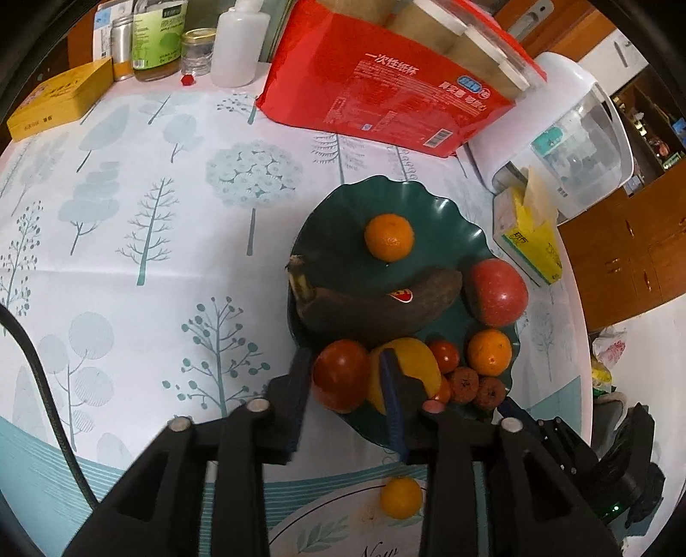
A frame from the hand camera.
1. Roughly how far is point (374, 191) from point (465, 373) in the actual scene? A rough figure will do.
17 cm.
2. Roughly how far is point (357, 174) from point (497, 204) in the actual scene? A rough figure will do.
24 cm.
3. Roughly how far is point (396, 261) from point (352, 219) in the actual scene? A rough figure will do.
5 cm.
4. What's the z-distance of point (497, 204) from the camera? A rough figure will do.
34 cm.
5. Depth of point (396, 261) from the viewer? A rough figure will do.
23 cm.
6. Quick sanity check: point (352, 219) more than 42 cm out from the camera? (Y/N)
N.
